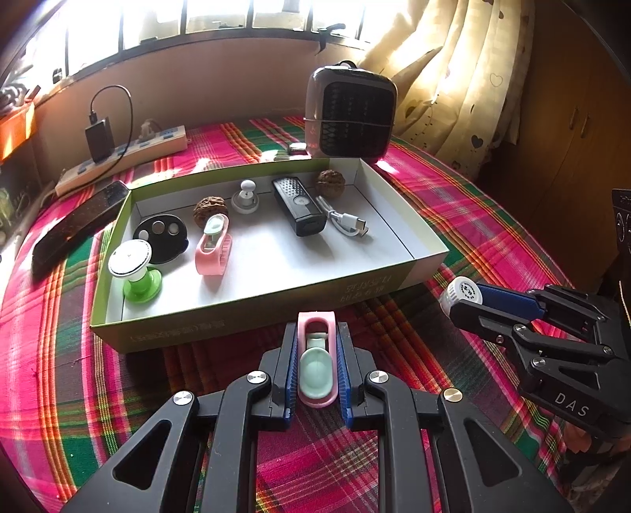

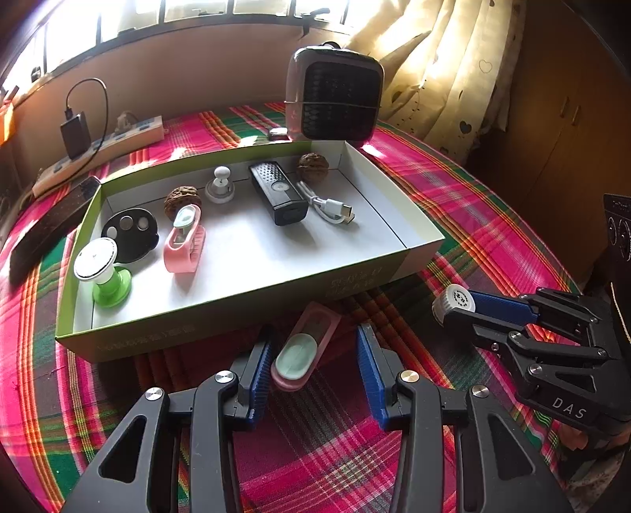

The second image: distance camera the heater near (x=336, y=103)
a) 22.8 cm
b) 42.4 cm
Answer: a
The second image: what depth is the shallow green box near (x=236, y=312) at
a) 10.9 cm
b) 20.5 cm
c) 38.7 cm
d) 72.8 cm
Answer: a
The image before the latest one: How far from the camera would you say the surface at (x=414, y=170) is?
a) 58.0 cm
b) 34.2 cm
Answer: b
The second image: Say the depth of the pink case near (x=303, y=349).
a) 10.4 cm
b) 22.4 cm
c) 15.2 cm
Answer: a
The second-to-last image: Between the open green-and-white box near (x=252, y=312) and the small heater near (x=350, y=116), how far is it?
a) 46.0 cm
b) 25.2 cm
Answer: b
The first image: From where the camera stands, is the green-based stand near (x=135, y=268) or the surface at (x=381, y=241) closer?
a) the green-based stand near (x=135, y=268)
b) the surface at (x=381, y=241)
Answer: a
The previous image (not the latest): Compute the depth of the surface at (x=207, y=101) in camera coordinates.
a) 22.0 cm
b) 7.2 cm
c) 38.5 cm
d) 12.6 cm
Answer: c
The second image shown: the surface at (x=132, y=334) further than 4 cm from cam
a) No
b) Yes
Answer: b
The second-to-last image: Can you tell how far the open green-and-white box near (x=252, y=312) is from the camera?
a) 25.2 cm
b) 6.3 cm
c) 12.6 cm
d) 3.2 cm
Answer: c
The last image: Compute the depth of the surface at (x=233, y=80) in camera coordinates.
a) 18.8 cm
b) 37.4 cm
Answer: b
